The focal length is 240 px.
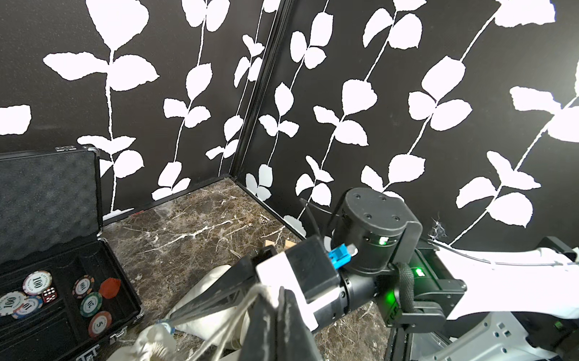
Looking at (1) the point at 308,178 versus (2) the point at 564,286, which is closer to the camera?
(2) the point at 564,286

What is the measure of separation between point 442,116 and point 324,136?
0.324 m

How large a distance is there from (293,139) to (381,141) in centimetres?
29.6

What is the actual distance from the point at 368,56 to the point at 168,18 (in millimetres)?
513

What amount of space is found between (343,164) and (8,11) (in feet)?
2.531

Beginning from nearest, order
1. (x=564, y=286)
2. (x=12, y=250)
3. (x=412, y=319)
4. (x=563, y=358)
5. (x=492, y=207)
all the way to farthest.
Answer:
(x=412, y=319) → (x=564, y=286) → (x=563, y=358) → (x=12, y=250) → (x=492, y=207)

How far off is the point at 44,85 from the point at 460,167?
2.945 ft

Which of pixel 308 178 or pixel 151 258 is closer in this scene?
pixel 151 258

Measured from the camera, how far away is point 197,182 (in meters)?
0.883

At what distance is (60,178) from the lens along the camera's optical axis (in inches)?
17.12

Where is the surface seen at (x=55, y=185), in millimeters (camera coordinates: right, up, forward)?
(-441, -9, 434)

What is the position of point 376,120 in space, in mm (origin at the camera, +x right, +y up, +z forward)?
(249, 164, 707)

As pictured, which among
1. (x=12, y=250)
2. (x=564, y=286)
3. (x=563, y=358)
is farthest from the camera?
(x=12, y=250)

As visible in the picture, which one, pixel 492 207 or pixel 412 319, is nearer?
pixel 412 319

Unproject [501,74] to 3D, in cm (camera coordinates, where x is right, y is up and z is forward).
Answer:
(46.7, 22.2, 54.6)

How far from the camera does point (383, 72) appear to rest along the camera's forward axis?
0.661m

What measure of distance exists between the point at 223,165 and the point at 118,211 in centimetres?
39.7

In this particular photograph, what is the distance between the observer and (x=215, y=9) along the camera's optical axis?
560 mm

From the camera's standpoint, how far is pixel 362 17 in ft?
2.125

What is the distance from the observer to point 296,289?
0.201 meters

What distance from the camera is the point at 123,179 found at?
2.041 ft

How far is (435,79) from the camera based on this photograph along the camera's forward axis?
23.97 inches

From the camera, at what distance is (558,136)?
0.533m
